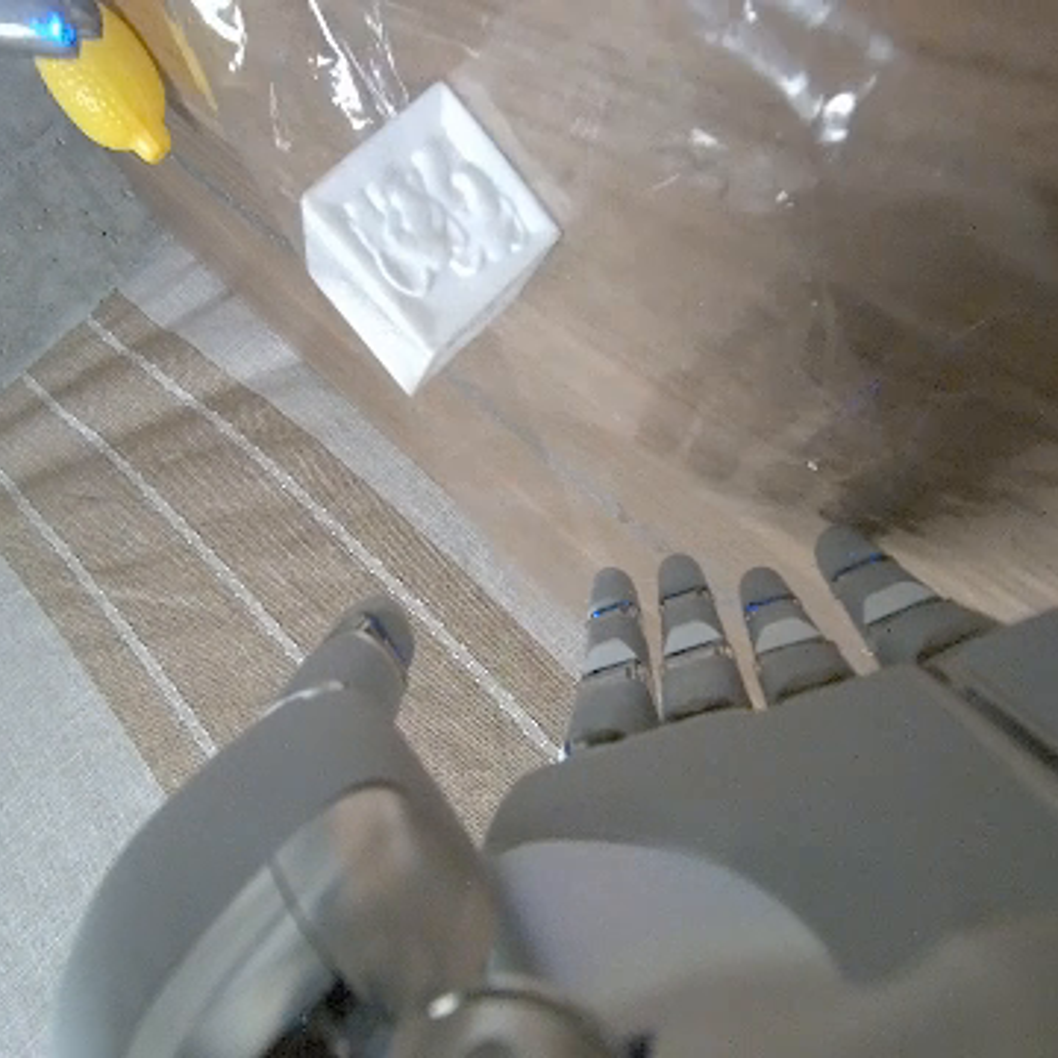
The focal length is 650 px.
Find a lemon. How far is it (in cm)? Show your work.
Position in the image: (104, 83)
Endpoints: (79, 125), (155, 65)
Size in the image = √((155 − 79)² + (125 − 65)²) = 97 px
True size ≈ 5.4 cm
Distance = focal length × true size / size in the image = 650 × 5.4 / 97 = 36.2 cm
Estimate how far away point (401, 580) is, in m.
0.604
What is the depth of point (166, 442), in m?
0.745
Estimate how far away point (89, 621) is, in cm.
66.1
